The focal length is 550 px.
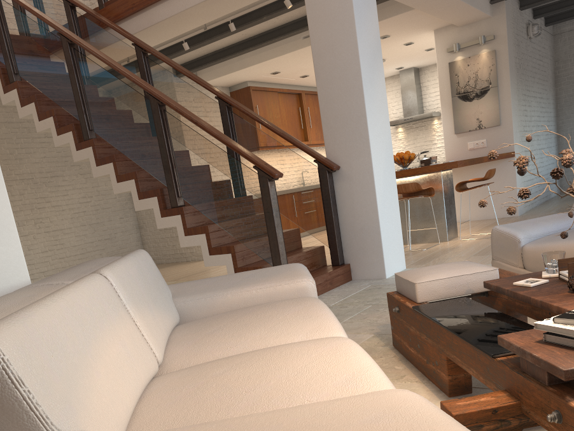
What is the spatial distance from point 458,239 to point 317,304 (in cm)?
494

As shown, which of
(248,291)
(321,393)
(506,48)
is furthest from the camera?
(506,48)

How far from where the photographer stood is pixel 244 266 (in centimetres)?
469

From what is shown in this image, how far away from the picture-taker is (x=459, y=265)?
2734mm

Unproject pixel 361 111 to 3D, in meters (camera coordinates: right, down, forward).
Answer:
(0.63, -0.86, 4.96)

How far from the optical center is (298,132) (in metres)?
11.2

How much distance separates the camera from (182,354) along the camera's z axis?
1964 mm

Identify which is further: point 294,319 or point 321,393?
point 294,319

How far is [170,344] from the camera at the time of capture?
6.93 feet

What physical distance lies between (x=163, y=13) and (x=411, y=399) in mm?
6080

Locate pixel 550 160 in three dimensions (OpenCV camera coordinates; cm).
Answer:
(468, -95, 1031)

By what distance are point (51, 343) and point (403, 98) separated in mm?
11192

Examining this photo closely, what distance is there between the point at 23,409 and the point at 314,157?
4.34 meters

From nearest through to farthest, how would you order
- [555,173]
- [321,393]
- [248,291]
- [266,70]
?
[321,393], [555,173], [248,291], [266,70]

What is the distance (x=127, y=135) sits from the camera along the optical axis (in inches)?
206

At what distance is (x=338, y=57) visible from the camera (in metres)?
5.03

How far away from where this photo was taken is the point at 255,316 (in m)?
2.22

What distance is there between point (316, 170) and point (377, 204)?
649 mm

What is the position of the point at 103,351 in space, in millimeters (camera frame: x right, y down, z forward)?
(-478, 350, 1397)

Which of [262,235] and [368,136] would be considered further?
[368,136]

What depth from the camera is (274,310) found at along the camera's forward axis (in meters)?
2.27

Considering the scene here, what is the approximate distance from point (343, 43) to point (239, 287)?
2960mm

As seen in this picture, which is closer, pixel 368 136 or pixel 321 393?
pixel 321 393
